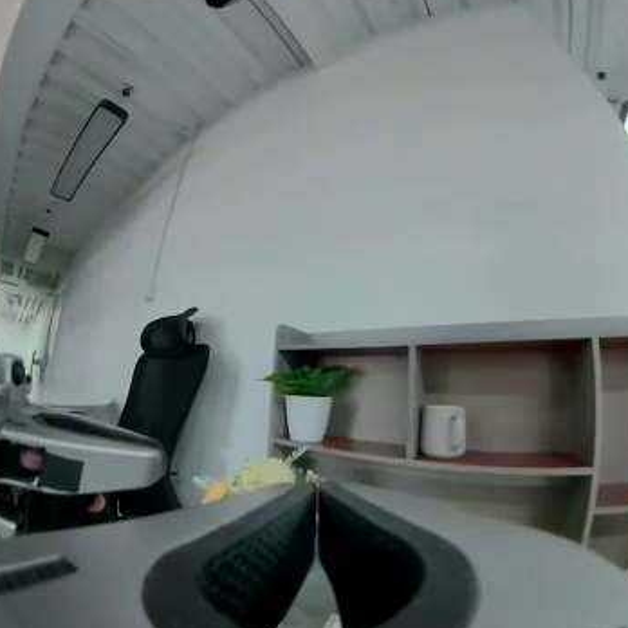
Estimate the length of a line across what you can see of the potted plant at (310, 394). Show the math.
True span ≈ 15.9 cm
Endpoints: (310, 367), (310, 441)
Apparent span = 441 − 367 = 74 px
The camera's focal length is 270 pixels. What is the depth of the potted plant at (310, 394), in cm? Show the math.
Depth = focal length × true span / apparent span = 270 × 15.9 / 74 = 58.0 cm
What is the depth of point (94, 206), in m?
2.247
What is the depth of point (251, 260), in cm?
91.9
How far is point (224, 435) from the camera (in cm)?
83.4
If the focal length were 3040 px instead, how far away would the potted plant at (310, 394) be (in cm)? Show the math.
Depth = focal length × true span / apparent span = 3040 × 15.9 / 74 = 653.2 cm
